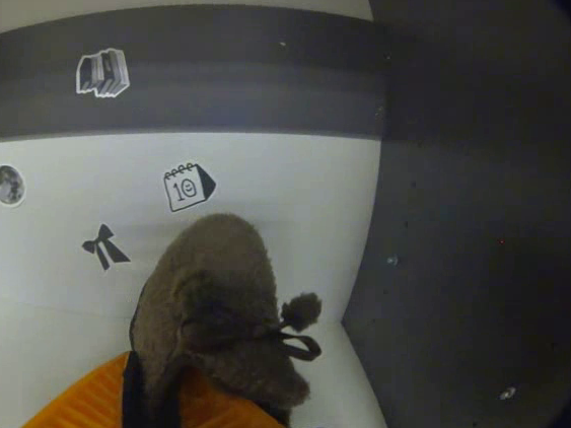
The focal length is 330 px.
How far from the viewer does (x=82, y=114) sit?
0.208 metres

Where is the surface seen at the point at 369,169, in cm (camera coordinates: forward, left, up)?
(28.1, -7.8, 4.3)

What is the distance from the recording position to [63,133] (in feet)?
0.682

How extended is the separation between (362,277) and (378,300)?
0.042 metres

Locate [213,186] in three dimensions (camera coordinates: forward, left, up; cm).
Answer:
(25.3, 5.7, 2.5)

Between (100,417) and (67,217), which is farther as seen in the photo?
(67,217)

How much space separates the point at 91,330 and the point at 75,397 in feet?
0.657

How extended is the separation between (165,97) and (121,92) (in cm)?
3.6

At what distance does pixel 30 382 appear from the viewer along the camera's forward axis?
15.3 cm

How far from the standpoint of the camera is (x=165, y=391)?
0.314ft

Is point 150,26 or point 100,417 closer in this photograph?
point 100,417

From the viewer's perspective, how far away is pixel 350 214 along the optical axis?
29.1cm

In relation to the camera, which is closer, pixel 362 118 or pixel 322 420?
pixel 322 420

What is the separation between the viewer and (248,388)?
0.105m

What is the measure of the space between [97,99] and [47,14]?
0.357 ft

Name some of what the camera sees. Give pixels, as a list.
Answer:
- brown slipper (221,309)

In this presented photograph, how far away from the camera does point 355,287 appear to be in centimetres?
31.2

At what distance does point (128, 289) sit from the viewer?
0.866 ft
